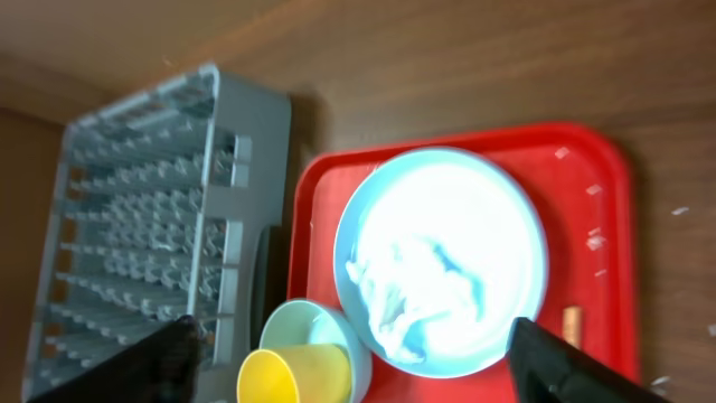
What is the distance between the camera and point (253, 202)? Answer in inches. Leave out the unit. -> 16.0
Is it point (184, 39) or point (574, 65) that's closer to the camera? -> point (574, 65)
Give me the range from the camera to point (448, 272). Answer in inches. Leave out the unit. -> 12.0
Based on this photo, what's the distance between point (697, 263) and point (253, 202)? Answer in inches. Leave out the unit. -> 14.8
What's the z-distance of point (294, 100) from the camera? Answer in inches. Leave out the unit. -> 17.8
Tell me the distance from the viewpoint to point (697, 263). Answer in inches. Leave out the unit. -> 8.7
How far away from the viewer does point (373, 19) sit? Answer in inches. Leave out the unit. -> 15.5
